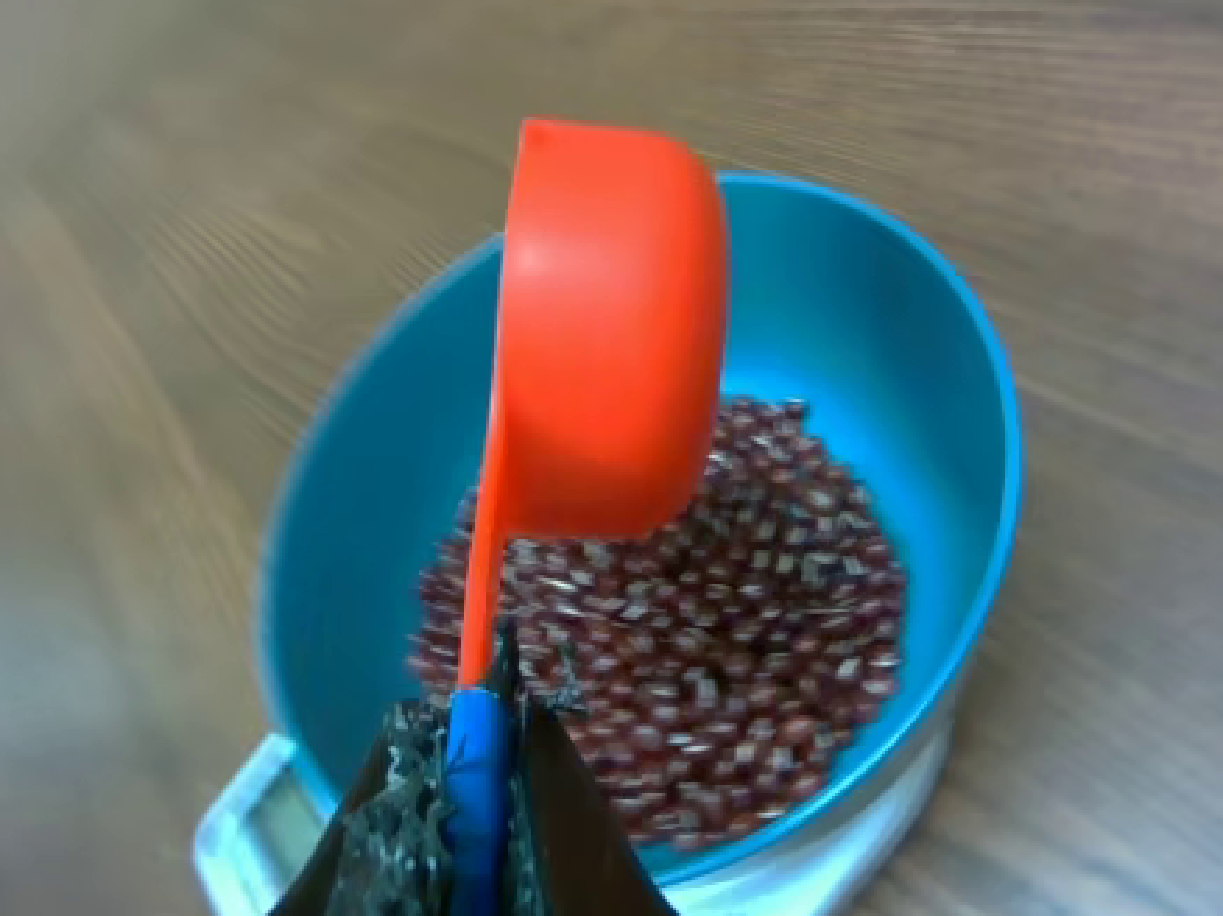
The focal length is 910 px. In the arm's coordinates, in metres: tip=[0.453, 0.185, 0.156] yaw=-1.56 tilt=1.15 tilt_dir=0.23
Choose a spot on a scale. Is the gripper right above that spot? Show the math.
Scale: at (791, 883)
Spot straight below the gripper: (686, 882)
Gap right in the picture ≈ 0.004 m
Gap up in the picture ≈ 0.013 m
Picture right, in the arm's axes = (cos(yaw), sin(yaw)) = (cos(-1.56), sin(-1.56)) = (0.011, -1.000)
Picture up, in the arm's axes = (-sin(yaw), cos(yaw)) = (1.000, 0.011)
Move = gap right · picture right + gap up · picture up = 0.004 · (0.011, -1.000) + 0.013 · (1.000, 0.011) = (0.013, -0.004) m
New position = tip + move = (0.453, 0.185) + (0.013, -0.004) = (0.466, 0.181) m
Length of the move = √(0.013² + (-0.004)²) = 0.014 m
Lined up (within 0.02 m)? 0.014 < 0.02, so yes
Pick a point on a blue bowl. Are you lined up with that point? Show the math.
Blue bowl: at (858, 336)
Spot straight below the gripper: (686, 882)
Gap right in the picture ≈ 0.049 m
Gap up in the picture ≈ 0.119 m
Picture right, in the arm's axes = (cos(yaw), sin(yaw)) = (cos(-1.56), sin(-1.56)) = (0.011, -1.000)
Picture up, in the arm's axes = (-sin(yaw), cos(yaw)) = (1.000, 0.011)
Move = gap right · picture right + gap up · picture up = 0.049 · (0.011, -1.000) + 0.119 · (1.000, 0.011) = (0.120, -0.048) m
New position = tip + move = (0.453, 0.185) + (0.120, -0.048) = (0.573, 0.137) m
Length of the move = √(0.120² + (-0.048)²) = 0.129 m
Lined up (within 0.02 m)? 0.129 ≥ 0.02, so no
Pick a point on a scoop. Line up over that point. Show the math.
Scoop: at (610, 305)
Spot straight below the gripper: (686, 882)
Gap right in the picture ≈ 0.020 m, ignoring height (the point only appears left of the landing spot because of the viewpoint)
Gap up in the picture ≈ 0.049 m
Picture right, in the arm's axes = (cos(yaw), sin(yaw)) = (cos(-1.56), sin(-1.56)) = (0.011, -1.000)
Picture up, in the arm's axes = (-sin(yaw), cos(yaw)) = (1.000, 0.011)
Move = gap right · picture right + gap up · picture up = 0.020 · (0.011, -1.000) + 0.049 · (1.000, 0.011) = (0.049, -0.019) m
New position = tip + move = (0.453, 0.185) + (0.049, -0.019) = (0.502, 0.166) m
Length of the move = √(0.049² + (-0.019)²) = 0.053 m
Lined up before the move (within 0.02 m)? 0.053 ≥ 0.02, so no
